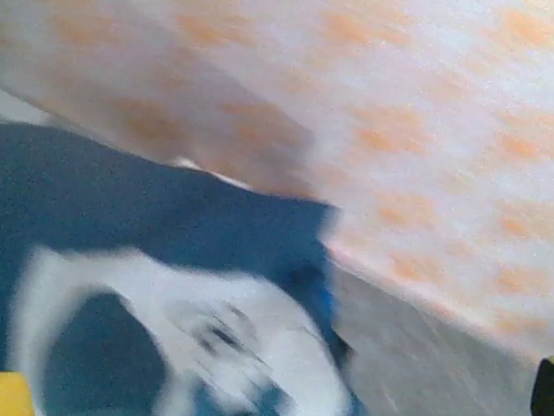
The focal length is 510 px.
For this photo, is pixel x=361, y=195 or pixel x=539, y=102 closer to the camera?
Pixel x=539, y=102
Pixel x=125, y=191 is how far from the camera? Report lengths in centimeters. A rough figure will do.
27 centimetres
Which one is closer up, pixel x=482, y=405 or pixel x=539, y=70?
Pixel x=539, y=70
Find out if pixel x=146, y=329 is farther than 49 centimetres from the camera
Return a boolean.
False
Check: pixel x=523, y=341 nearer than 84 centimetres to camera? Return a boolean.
True
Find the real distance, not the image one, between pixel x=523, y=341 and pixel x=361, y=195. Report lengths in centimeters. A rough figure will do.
30 centimetres
